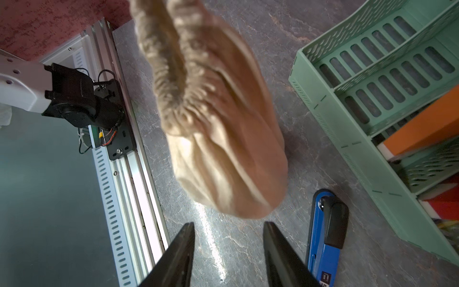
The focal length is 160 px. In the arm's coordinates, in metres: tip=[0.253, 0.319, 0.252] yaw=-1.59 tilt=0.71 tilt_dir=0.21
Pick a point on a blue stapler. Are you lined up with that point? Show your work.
Blue stapler: pixel (330, 210)
Where the gripper would land if lowered straight down: (249, 195)
Error right in the picture: about 0.126 m
Error up in the picture: about -0.013 m
Picture right, in the arm's axes = (cos(yaw), sin(yaw)) = (cos(-1.59), sin(-1.59)) = (-0.019, -1.000)
Picture up, in the arm's axes = (-sin(yaw), cos(yaw)) = (1.000, -0.019)
Move = error right * picture right + error up * picture up = 0.126 * (-0.019, -1.000) + (-0.013) * (1.000, -0.019) = (-0.015, -0.126) m
New position = tip + move = (0.253, 0.319) + (-0.015, -0.126) = (0.238, 0.193) m
Distance to move = sqrt((-0.015)^2 + (-0.126)^2) = 0.127 m
Lined up (within 0.02 m)? 0.127 >= 0.02, so no
